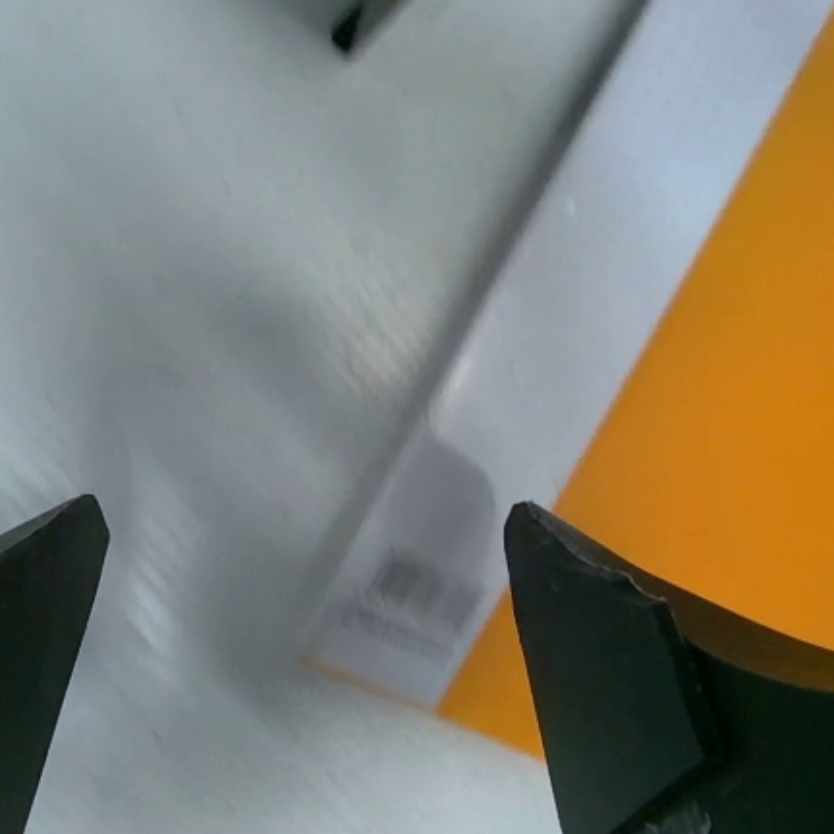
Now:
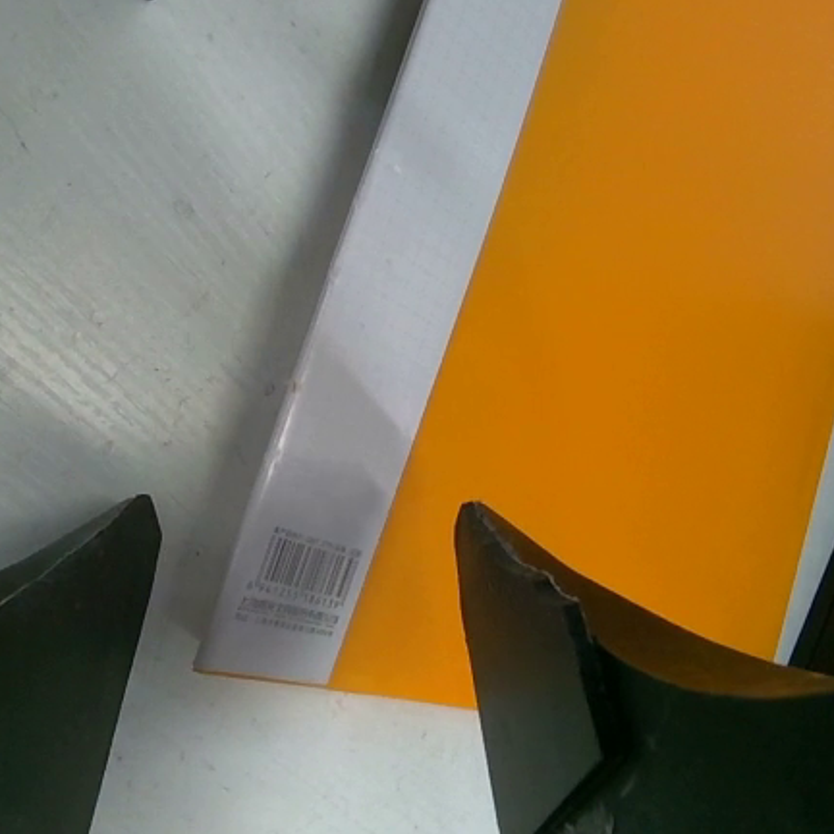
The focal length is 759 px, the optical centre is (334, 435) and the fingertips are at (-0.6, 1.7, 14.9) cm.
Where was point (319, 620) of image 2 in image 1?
[430, 645]
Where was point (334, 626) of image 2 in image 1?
[448, 654]
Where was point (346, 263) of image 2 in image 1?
[502, 294]
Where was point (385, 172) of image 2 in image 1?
[555, 211]
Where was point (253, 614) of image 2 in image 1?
[359, 624]
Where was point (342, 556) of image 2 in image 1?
[458, 589]
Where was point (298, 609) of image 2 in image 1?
[407, 629]
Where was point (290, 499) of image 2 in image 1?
[409, 521]
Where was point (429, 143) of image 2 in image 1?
[614, 182]
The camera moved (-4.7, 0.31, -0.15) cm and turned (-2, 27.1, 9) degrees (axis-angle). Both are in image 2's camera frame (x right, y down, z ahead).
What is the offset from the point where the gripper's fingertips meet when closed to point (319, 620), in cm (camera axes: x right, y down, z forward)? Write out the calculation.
In image 1: (430, 645)
Lens distortion: small
Without the rotation = (430, 645) rotated by (2, -27.1, -9) degrees = (94, 636)
Parallax in x = 94 - 319 = -225 px
Pixels from centre = 94 - 334 = -240 px
Depth = (focal length · move right - pixels from centre · move ahead) / parallax = (759 · (-4.7) - (-240) · (-0.15)) / (-225) = (-3567.3 - 36) / (-225) = -3603.3 / (-225) = 16.0 cm
Right of the camera = (x - centre x) · depth / focal length = (319 - 334) · 16.0 / 759 = -0.3 cm
Down from the camera = (y - centre y) · depth / focal length = (620 - 435) · 16.0 / 759 = 3.9 cm
From the fingertips = (right, down, depth) - fingertips = (-0.3, 3.9, 16.0) - (-0.6, 1.7, 14.9) = (0.3, 2.2, 1.1) cm
Would closing now pinch that exact spot? no
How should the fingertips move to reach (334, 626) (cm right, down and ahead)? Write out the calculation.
In image 1: (448, 654)
Lens distortion: small
Without the rotation = (448, 654) rotated by (2, -27.1, -9) degrees = (114, 640)
Parallax in x = 114 - 334 = -220 px
Pixels from centre = 114 - 334 = -220 px
Depth = (focal length · move right - pixels from centre · move ahead) / parallax = (759 · (-4.7) - (-220) · (-0.15)) / (-220) = (-3567.3 - 33) / (-220) = -3600.3 / (-220) = 16.4 cm
Right of the camera = (x - centre x) · depth / focal length = (334 - 334) · 16.4 / 759 = 0.0 cm
Down from the camera = (y - centre y) · depth / focal length = (626 - 435) · 16.4 / 759 = 4.1 cm
From the fingertips = (right, down, depth) - fingertips = (0.0, 4.1, 16.4) - (-0.6, 1.7, 14.9) = (0.6, 2.4, 1.5) cm
Would closing now pinch that exact spot? no
